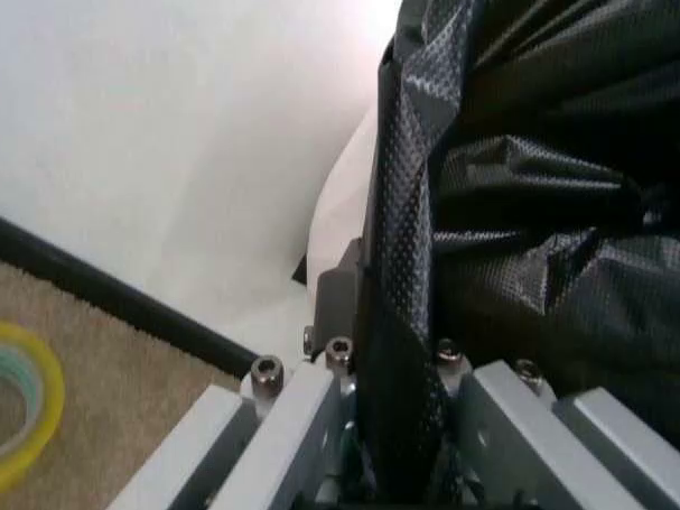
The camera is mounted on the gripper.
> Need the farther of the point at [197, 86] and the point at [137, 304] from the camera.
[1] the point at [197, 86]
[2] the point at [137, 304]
[2] the point at [137, 304]
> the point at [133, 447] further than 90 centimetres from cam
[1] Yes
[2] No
[2] No
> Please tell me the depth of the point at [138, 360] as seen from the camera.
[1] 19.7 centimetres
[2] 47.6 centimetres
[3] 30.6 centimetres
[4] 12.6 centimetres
[2] 47.6 centimetres
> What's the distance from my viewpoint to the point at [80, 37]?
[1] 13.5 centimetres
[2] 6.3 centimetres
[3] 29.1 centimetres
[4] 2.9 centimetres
[3] 29.1 centimetres
